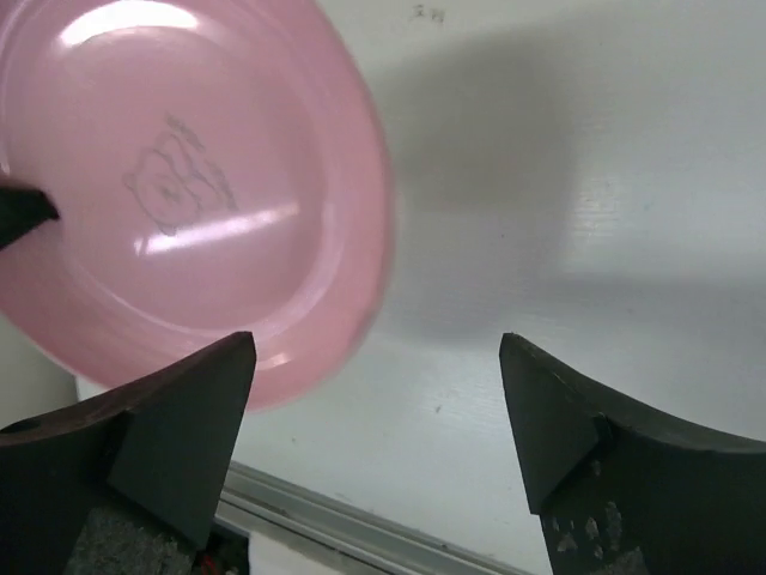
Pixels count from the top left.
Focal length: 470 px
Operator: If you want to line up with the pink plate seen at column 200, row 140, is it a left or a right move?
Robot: left
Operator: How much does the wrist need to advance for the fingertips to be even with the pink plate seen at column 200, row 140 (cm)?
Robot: 7.5cm
